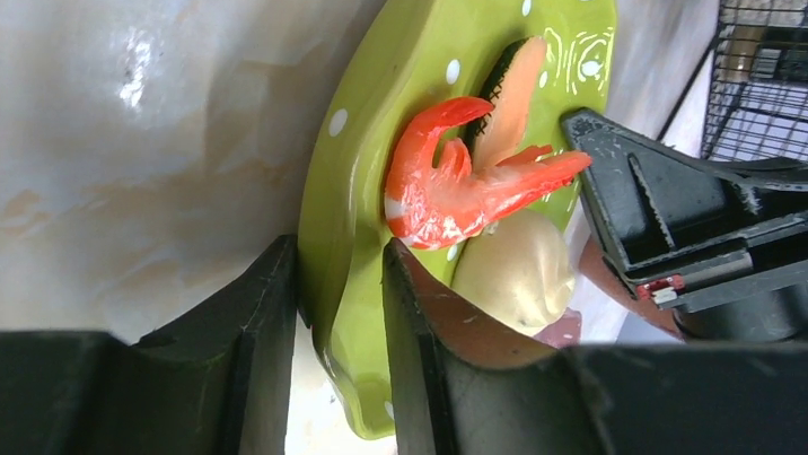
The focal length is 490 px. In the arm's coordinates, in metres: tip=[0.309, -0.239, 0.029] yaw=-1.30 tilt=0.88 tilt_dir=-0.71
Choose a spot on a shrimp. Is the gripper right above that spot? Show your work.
Shrimp: at (445, 200)
Where the gripper would land: (338, 247)
Error right in the image ~ 0.025 m
Error up in the image ~ 0.014 m
Image right, in the arm's axes = (cos(yaw), sin(yaw)) = (cos(-1.30), sin(-1.30)) = (0.267, -0.964)
Image up, in the arm's axes = (-sin(yaw), cos(yaw)) = (0.964, 0.267)
Move = error right * image right + error up * image up = 0.025 * (0.267, -0.964) + 0.014 * (0.964, 0.267) = (0.020, -0.020) m
Goal = tip + move = (0.309, -0.239) + (0.020, -0.020) = (0.329, -0.259) m
Distance to move = sqrt(0.020**2 + (-0.020)**2) = 0.028 m
Lined up (within 0.02 m)? 0.028 >= 0.02, so no
